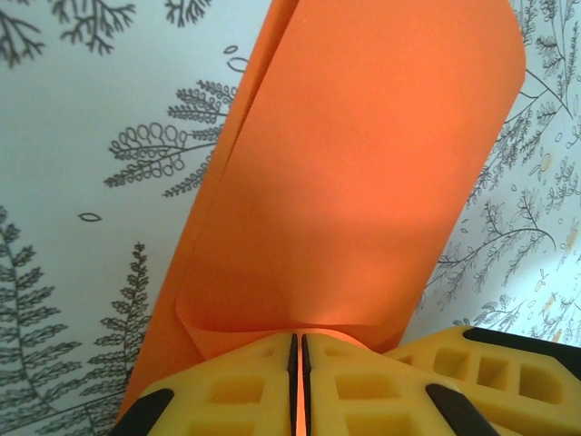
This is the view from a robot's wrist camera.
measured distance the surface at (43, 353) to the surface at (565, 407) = 12.2 cm
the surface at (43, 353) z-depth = 6.3 cm
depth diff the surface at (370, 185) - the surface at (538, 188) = -7.0 cm
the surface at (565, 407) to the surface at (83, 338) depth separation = 2.5 cm
